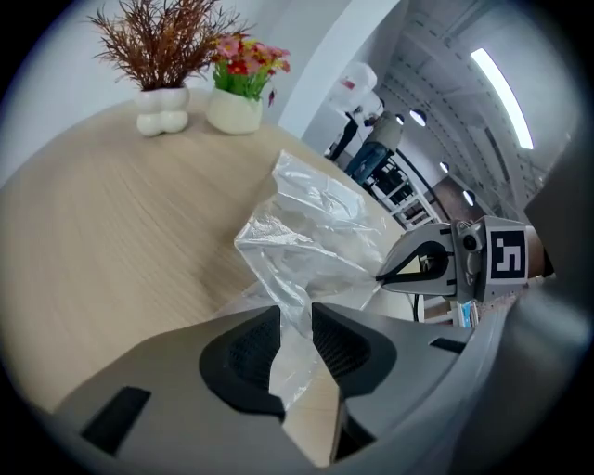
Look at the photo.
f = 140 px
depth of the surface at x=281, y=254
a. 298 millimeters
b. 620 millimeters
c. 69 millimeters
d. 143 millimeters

d

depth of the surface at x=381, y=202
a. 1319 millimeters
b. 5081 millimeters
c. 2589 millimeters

c

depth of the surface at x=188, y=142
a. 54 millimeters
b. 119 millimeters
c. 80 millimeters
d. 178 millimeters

d

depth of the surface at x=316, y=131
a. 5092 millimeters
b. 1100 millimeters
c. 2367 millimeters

b

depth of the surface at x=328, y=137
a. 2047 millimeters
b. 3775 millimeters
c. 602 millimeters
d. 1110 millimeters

d

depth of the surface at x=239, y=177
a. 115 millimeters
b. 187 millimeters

b

